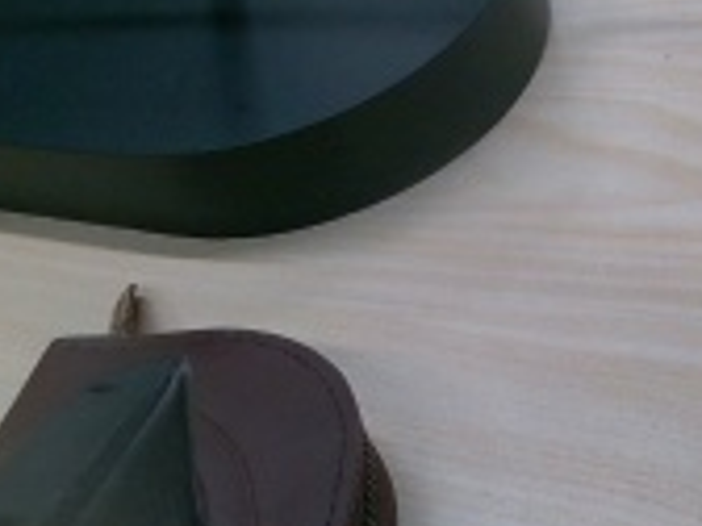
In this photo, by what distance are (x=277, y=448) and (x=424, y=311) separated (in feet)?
0.194

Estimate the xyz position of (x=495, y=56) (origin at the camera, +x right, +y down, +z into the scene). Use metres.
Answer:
(0.037, -0.052, 0.233)

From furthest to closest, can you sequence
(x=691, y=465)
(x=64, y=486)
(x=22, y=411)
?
1. (x=22, y=411)
2. (x=691, y=465)
3. (x=64, y=486)

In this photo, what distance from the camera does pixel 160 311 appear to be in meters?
0.234

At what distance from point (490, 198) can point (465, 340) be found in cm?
4.3

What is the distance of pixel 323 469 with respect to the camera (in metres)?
0.154

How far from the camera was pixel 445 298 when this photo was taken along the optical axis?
0.680 ft

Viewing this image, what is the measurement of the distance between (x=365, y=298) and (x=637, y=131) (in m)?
0.080

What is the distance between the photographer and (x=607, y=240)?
0.204m

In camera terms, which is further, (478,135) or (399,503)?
(478,135)

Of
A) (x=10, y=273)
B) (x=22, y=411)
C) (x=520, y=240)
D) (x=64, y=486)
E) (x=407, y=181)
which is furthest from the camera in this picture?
(x=10, y=273)

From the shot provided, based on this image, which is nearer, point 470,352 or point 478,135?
point 470,352

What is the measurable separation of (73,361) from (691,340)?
0.128m

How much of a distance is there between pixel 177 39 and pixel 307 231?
0.115m

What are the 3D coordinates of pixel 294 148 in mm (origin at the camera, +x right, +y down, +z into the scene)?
(-13, -27, 220)

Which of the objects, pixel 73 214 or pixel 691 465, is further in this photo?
pixel 73 214

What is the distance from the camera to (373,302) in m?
0.214

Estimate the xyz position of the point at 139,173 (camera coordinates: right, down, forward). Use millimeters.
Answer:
(-52, -22, 236)

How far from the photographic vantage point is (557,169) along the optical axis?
0.737 feet

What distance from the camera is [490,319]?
19.9cm

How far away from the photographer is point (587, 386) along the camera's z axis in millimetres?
179

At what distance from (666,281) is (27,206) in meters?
0.183

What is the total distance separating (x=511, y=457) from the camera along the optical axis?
6.86 inches
